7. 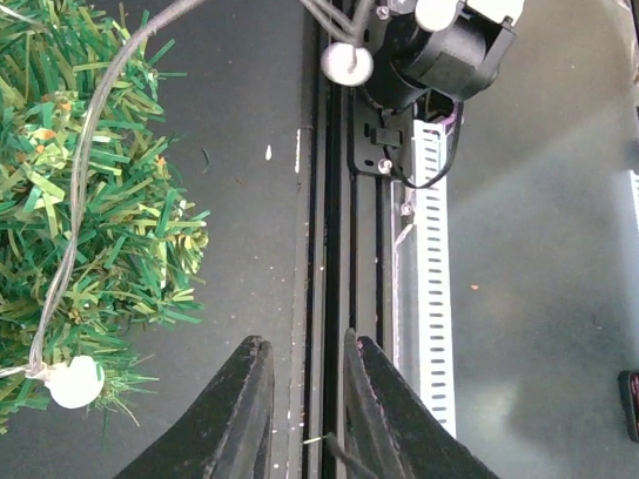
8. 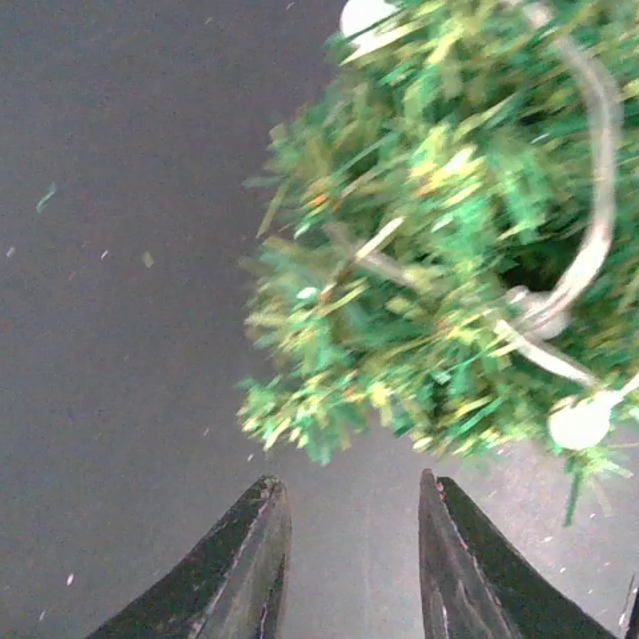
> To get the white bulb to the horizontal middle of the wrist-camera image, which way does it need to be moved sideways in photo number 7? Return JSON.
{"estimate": "right"}
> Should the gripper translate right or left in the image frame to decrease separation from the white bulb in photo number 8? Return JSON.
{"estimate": "right"}
